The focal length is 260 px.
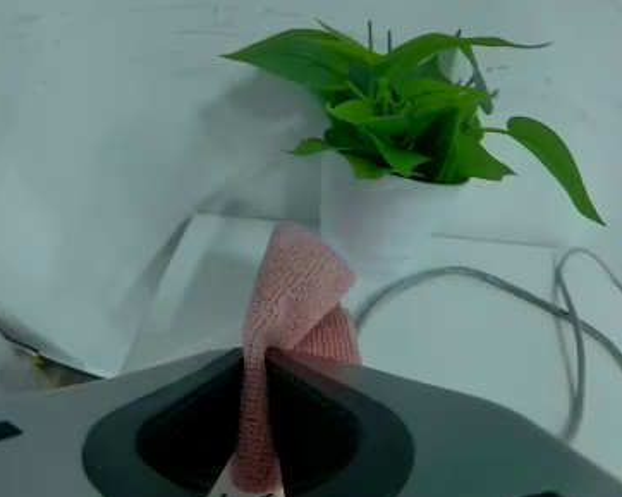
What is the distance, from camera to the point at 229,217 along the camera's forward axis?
25.3cm

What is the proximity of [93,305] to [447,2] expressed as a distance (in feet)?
2.020

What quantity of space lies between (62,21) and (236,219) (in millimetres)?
264

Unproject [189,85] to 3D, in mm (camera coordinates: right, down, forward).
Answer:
(-99, -138, 176)

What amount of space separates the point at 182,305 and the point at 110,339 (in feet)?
1.446

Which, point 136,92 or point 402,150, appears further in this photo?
point 136,92

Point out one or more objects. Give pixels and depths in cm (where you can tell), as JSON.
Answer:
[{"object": "grey cable", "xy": [578, 349]}, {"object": "cloth", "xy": [294, 293], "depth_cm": 11.8}, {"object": "green potted plant", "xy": [402, 116], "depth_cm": 12.0}]

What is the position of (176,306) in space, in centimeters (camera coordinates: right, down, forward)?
(-9.3, 4.3, 16.6)

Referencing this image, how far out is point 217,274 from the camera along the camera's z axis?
0.646 ft

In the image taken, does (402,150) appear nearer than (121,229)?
Yes

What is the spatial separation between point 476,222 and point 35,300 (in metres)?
0.783

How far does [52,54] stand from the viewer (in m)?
0.128

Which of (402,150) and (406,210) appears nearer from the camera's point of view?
(402,150)

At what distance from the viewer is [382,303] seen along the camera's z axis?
204 mm

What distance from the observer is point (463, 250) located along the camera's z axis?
0.272 metres

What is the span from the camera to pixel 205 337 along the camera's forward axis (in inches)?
6.10

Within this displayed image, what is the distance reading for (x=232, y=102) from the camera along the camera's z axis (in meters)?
0.191

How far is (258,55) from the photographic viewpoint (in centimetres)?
12.6
